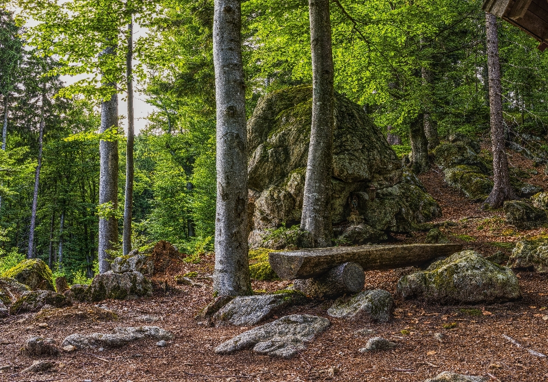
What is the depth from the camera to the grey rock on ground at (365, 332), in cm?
412.9
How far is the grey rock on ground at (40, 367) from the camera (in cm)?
325.8
